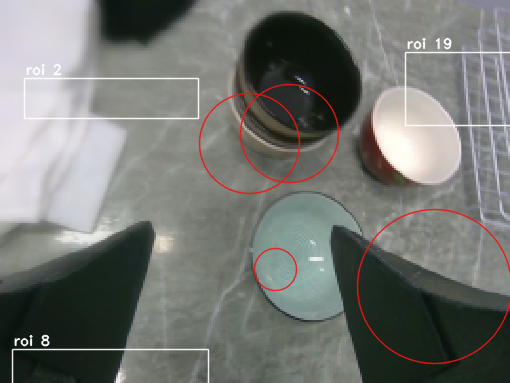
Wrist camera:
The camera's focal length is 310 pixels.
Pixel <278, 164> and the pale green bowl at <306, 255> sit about 10.9 cm from each other.
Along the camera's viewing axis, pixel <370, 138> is 33.2 cm out.
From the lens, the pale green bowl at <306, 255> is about 29.9 cm away.
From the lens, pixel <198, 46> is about 36.6 cm away.
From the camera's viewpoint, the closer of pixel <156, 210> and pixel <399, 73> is pixel <156, 210>.
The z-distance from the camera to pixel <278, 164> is 35.3 cm.
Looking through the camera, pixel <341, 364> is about 31.3 cm away.
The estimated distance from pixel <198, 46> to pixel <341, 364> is 38.3 cm.
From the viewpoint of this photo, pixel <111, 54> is 33.4 cm away.
